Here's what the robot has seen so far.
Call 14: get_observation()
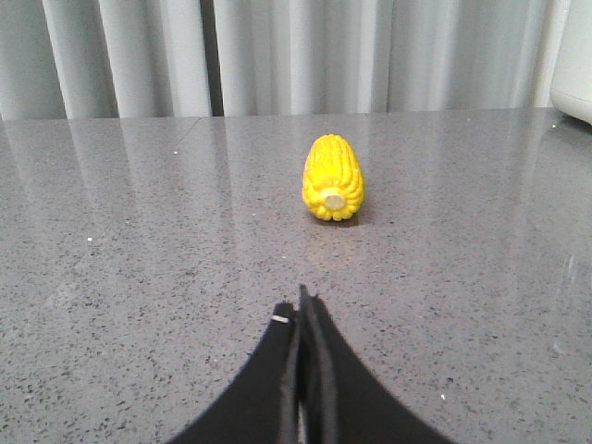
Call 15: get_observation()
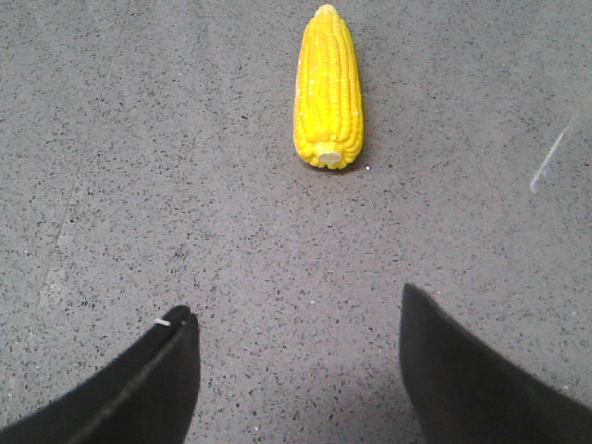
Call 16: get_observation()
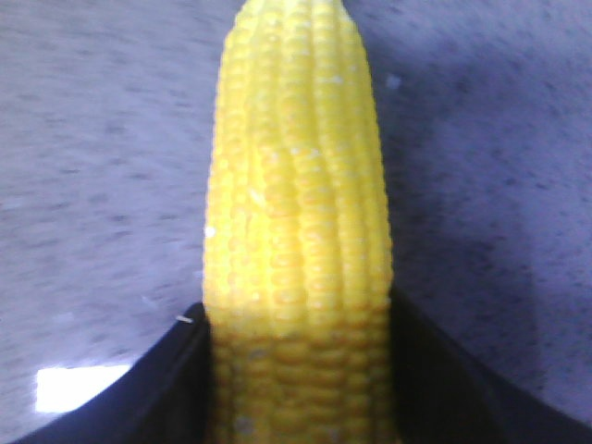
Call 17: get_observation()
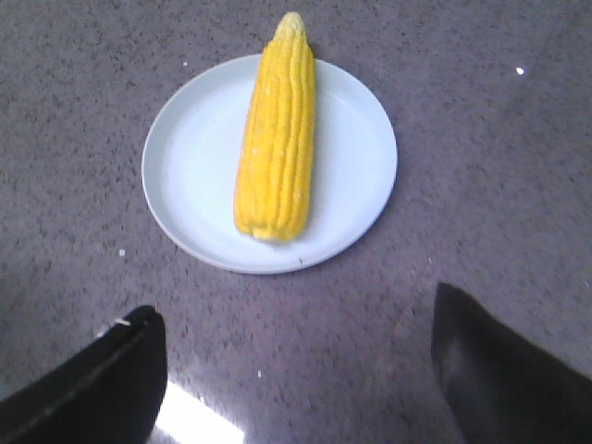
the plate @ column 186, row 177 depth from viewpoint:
34.6 cm.
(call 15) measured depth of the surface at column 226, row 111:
38.3 cm.
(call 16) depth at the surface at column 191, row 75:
16.2 cm.
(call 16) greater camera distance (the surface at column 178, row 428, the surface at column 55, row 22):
The surface at column 55, row 22.
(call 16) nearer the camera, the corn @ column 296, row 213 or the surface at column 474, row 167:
The corn @ column 296, row 213.
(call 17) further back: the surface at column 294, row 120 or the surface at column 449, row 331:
The surface at column 294, row 120.
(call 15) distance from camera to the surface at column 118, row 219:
32.2 cm.
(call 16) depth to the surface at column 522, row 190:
16.1 cm.
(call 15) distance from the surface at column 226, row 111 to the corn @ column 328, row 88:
9.5 cm.
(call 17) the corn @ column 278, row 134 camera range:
30.4 cm.
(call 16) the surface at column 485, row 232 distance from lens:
16.0 cm.
